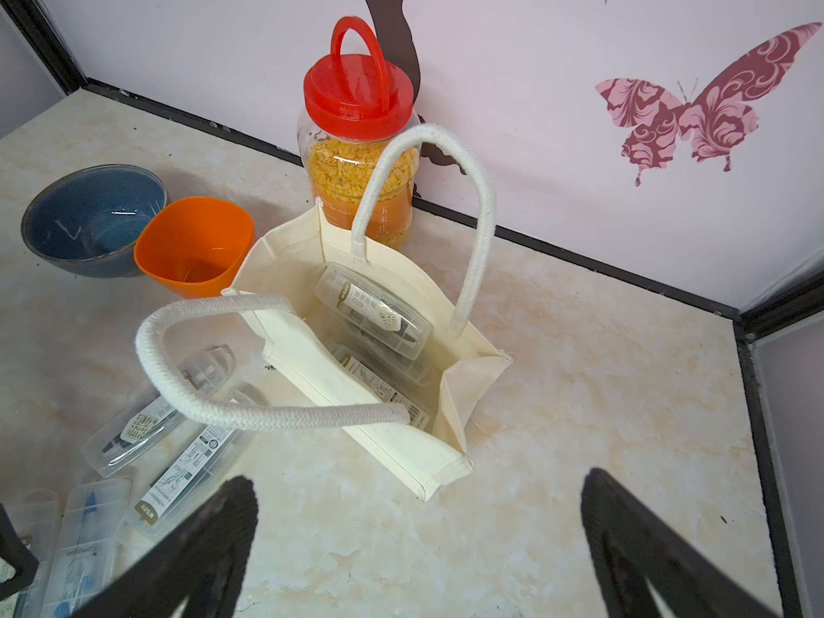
The lateral and vertical move bringing the gripper in line with the handle at pixel (429, 134) is 0.4 cm to the right and 7.7 cm up.
The straight-line distance between the gripper tips and the red-lidded jar at pixel (357, 88) is 34.2 cm.
To be level with the canvas bag at pixel (298, 327), the gripper must still advance 16.3 cm.
The handle at pixel (429, 134) lies ahead of the gripper tips, along the gripper axis, by 17.2 cm.
Aligning the TCP with the canvas bag at pixel (298, 327) requires a shift to the left.
